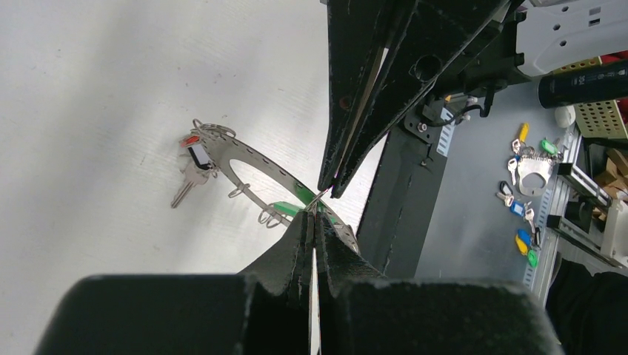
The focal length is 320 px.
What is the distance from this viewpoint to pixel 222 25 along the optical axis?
1.100ft

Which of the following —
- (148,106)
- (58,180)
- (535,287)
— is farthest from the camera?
(535,287)

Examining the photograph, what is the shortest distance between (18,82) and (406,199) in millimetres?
447

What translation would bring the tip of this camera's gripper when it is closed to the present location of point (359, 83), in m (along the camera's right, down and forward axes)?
(0.017, -0.054, -0.029)

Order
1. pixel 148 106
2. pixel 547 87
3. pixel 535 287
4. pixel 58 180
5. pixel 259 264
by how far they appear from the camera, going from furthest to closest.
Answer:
pixel 535 287 > pixel 547 87 > pixel 148 106 > pixel 58 180 > pixel 259 264

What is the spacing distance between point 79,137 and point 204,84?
120 millimetres

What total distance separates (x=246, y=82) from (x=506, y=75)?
0.312 meters

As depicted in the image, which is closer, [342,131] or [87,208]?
[342,131]

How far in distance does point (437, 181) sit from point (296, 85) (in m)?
0.278

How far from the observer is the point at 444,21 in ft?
0.309

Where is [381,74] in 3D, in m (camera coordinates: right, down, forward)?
(0.023, -0.038, 0.114)

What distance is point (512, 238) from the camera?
25.02 inches

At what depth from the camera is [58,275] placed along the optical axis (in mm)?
270

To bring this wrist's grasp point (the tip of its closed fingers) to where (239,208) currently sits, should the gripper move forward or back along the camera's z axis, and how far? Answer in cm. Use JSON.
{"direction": "forward", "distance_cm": 20.1}

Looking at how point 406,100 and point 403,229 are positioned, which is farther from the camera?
point 403,229

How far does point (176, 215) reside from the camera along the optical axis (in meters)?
0.318

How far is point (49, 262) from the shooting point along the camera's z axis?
0.876 feet

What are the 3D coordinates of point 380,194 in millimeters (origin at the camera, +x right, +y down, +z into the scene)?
(87, 20, 453)

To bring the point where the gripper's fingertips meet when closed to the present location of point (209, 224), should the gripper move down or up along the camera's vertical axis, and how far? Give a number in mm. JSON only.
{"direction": "down", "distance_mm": 27}

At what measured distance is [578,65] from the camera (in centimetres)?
63.0

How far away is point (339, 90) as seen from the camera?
0.124 m

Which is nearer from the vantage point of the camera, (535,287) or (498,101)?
(498,101)

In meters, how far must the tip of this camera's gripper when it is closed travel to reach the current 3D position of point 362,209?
0.296

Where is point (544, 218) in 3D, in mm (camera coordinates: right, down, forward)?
(498, 84, 699)

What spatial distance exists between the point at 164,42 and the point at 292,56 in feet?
0.451

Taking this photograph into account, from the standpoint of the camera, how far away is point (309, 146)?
1.290ft

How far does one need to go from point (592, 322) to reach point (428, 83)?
1.006 metres
